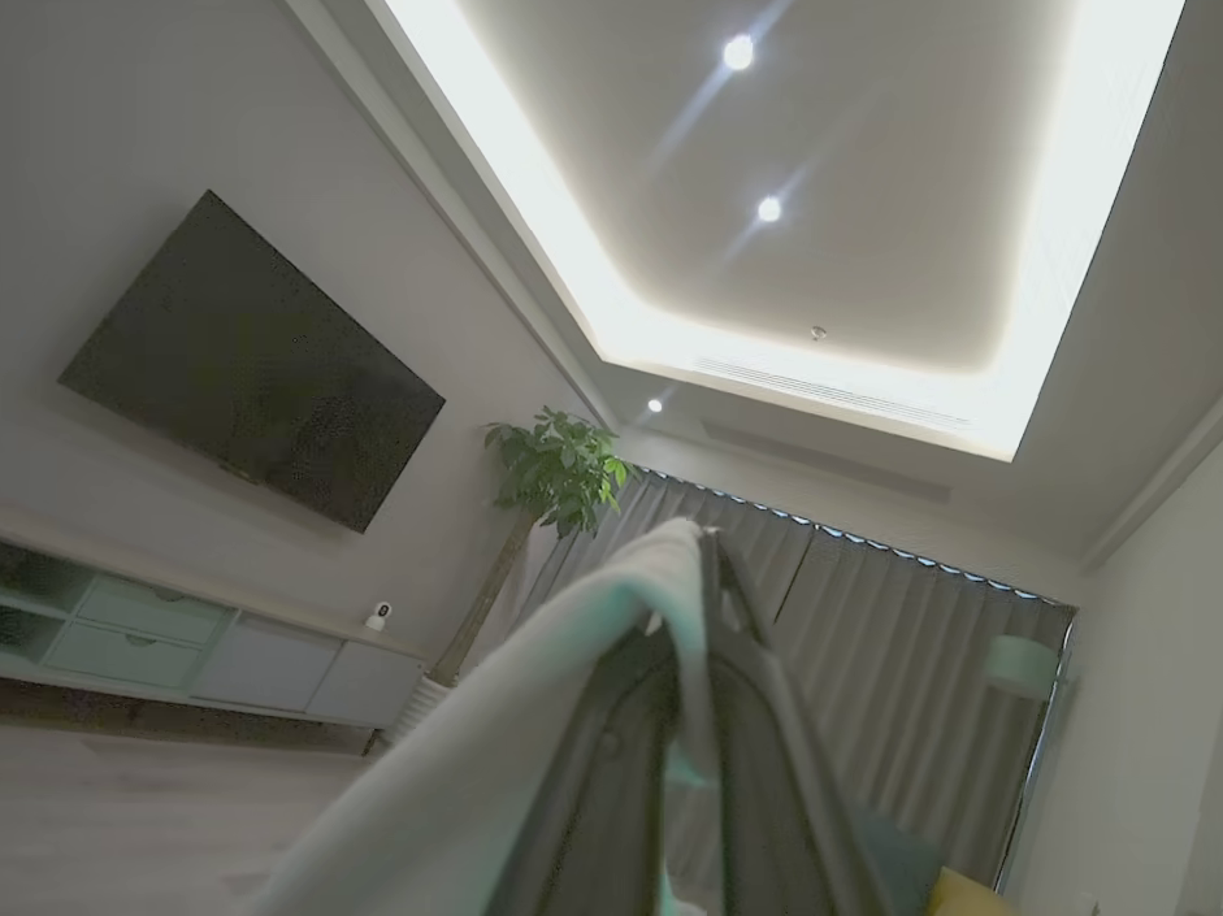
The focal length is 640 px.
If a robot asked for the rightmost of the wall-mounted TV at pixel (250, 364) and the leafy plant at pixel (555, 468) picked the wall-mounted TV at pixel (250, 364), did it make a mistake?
yes
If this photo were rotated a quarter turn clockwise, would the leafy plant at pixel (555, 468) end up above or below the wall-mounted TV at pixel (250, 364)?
below
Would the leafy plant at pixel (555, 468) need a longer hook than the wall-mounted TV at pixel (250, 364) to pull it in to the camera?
yes
